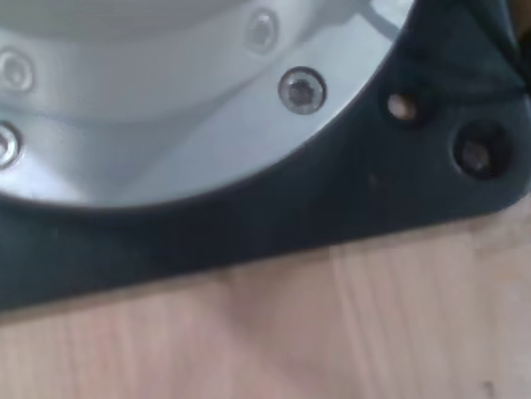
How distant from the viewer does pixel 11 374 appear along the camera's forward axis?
176 millimetres

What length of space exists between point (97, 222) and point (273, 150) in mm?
32

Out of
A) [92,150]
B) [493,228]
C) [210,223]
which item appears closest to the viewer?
[92,150]

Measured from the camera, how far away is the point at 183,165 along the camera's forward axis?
0.525 feet

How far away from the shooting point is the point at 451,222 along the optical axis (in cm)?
18.4

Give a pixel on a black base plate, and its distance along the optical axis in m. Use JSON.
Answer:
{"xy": [260, 207], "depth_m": 0.167}

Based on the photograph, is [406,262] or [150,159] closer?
[150,159]

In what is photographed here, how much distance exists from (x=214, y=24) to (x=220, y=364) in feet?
0.287

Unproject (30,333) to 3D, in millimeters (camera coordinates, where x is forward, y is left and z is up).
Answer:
(178, 42, -24)

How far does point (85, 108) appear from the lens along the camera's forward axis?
0.125 m

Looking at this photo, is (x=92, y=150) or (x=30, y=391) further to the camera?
(x=30, y=391)

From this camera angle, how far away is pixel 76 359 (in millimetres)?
178

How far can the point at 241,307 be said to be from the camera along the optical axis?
0.182 metres

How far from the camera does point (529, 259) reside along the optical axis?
18.7 centimetres

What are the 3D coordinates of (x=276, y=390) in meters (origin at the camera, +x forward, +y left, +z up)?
(0.180, -0.002, -0.035)

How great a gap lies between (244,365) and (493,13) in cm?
8.2

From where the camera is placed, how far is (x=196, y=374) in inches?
7.05

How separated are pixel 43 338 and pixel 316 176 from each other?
0.188 ft
